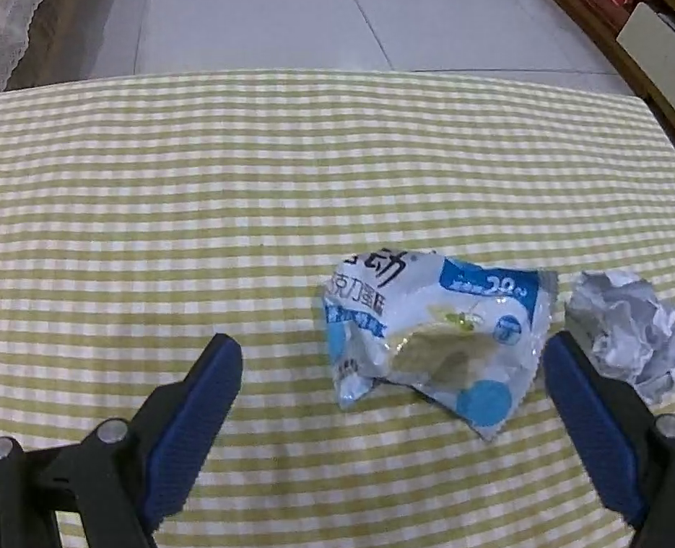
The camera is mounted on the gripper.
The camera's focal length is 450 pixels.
**How far off is the spot at [126, 412] from the spot at [369, 481]? Give it in centimeters. Leave out the unit.**
9.9

**How far off is the spot at [196, 290] from the spot at [149, 471]? Give it in centimeters. Leave out the unit.**
12.2

**How far off is the spot at [160, 55] from the spot at [125, 290]? Give it in centimeters. Leave out the unit.**
92.6

**Looking at this photo, what's the depth of the spot at [369, 481]? Give it in centimeters. Leave out the unit.**
16.0

**The spot at [160, 55] — depth? Give it in centimeters. Leave out the unit.**
88.7

**Which is closest to the camera between the spot at [149, 471] and the spot at [126, 412]?**
spot at [149, 471]

**What depth would a depth sensor at the camera report for the spot at [46, 325]? Give it in centimeters. Leave out the unit.**
16.9

**What is the distance between the camera and the spot at [196, 290]? Give it in centimeters. Leave out the unit.**
18.7

